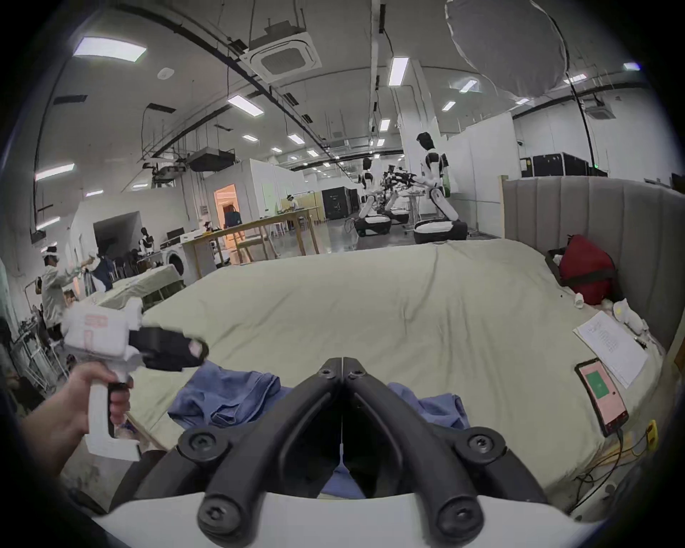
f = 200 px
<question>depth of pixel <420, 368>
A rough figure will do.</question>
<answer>Roughly 0.3 m.</answer>
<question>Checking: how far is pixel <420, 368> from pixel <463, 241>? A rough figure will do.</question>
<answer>Roughly 1.0 m.</answer>
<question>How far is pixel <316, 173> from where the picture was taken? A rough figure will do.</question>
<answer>Roughly 7.8 m.</answer>
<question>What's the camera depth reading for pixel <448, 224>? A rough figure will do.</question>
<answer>Roughly 2.2 m.</answer>
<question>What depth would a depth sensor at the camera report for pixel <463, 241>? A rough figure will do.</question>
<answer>Roughly 1.0 m.</answer>
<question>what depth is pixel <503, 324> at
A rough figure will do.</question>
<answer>Roughly 0.3 m.</answer>
